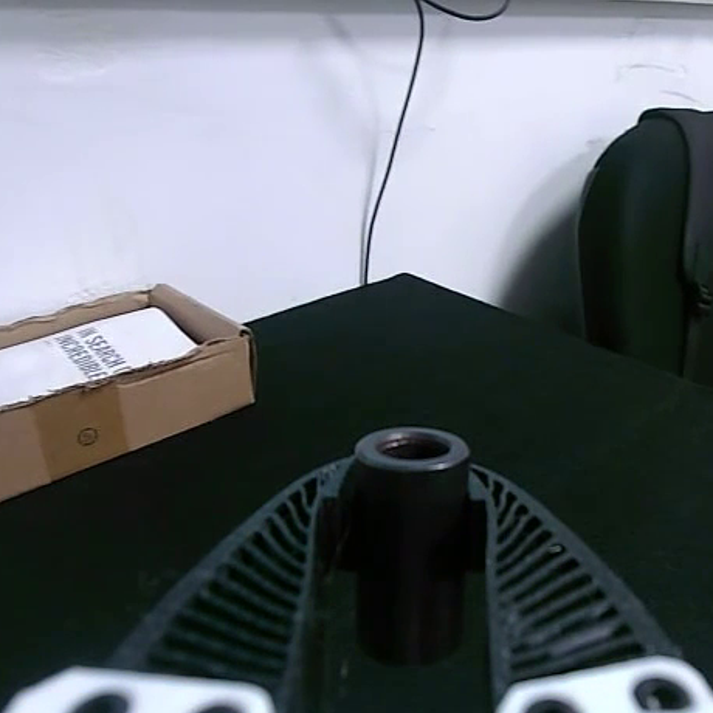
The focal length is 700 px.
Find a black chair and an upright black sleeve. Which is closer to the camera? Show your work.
Black chair: at (707, 245), depth ≈ 70.8 cm
Upright black sleeve: at (408, 541), depth ≈ 12.0 cm
Depths: 12.0 < 70.8
Closer: upright black sleeve
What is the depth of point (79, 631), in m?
0.291
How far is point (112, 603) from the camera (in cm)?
30.4
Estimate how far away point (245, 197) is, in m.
0.534
